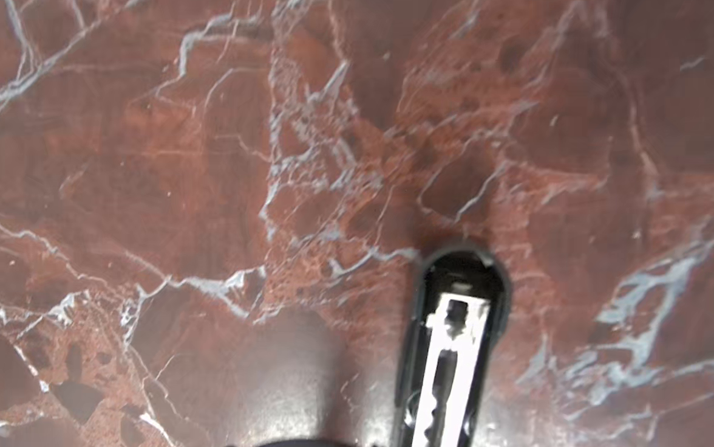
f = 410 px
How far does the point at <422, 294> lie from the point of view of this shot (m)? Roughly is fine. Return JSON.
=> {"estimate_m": 0.13}
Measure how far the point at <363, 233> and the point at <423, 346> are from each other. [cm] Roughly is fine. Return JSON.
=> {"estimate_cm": 4}
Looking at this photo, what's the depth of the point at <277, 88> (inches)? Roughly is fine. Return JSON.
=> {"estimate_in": 6}
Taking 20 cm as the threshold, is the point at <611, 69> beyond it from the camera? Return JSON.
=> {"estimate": false}
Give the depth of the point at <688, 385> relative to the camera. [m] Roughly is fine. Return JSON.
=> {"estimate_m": 0.15}
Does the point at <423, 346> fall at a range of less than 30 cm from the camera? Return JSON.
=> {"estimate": true}
